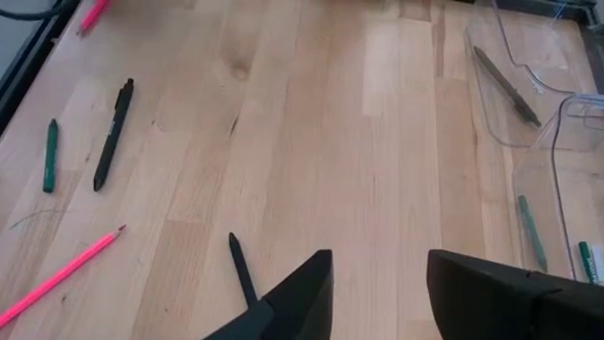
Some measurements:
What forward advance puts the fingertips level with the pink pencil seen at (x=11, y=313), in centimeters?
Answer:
16.7 cm
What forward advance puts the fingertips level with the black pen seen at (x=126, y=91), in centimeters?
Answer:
35.3 cm
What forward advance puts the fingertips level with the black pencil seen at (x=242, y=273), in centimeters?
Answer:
21.4 cm
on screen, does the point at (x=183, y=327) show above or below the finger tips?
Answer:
Below
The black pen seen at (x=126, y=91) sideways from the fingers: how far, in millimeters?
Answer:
Left by 269 mm
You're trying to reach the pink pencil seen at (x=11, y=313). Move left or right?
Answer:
Left
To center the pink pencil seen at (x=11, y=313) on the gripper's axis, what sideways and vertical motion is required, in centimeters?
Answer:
Left by 29.9 cm, down by 13.9 cm
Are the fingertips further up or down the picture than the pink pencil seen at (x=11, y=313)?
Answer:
Up
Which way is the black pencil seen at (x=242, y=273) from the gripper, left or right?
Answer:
Left
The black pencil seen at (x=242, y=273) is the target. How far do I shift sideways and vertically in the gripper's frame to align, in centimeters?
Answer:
Left by 11.3 cm, down by 12.6 cm
